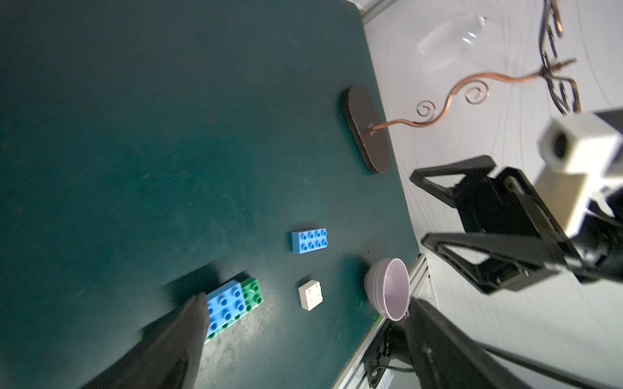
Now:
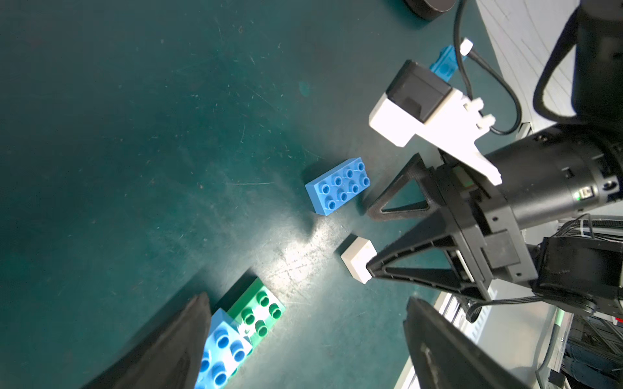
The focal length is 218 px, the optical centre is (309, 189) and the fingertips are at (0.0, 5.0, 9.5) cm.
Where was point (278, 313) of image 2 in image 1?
[259, 300]
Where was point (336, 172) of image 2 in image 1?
[311, 231]
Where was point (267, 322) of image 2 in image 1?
[252, 303]
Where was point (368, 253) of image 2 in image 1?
[315, 291]
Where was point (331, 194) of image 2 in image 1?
[305, 242]
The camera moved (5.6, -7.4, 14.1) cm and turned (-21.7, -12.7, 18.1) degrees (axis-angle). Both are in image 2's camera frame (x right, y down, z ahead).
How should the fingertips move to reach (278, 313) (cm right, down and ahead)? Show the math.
Same point in image 1: (259, 300)
Lens distortion: small
Corrected for the turn = (259, 300) rotated by (21.7, 12.7, -18.1) degrees = (331, 211)
Parallax in y = 211 − 313 = -102 px
Pixels from centre = 211 − 189 = 22 px
Depth = (focal length × move down − pixels from centre × move ahead) ÷ parallax = (218 × (-7.4) − 22 × 14.1) ÷ (-102) = (-1613.2 − 310.2) ÷ (-102) = -1923.4 ÷ (-102) = 18.9 cm
Right of the camera ≈ -2.6 cm
Down from the camera ≈ 10.1 cm
Offset = (right, down, depth) − fingertips = (-2.6, 10.1, 18.9) − (0.0, 5.0, 9.5) = (-2.6, 5.1, 9.4) cm
Is that point where the fingertips would close? no
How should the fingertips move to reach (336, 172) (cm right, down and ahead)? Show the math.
Same point in image 1: (311, 231)
Lens distortion: small, but non-square pixels can throw off triangulation
Depth by eye ≈ 21.7 cm
Right of the camera = (x − centre x) × depth ÷ focal length = (336 − 309) × 21.7 ÷ 218 = 2.7 cm
Down from the camera = (y − centre y) × depth ÷ focal length = (172 − 189) × 21.7 ÷ 218 = -1.7 cm
Offset = (right, down, depth) − fingertips = (2.7, -1.7, 21.7) − (0.0, 5.0, 9.5) = (2.7, -6.7, 12.2) cm
Is that point where the fingertips would close? no
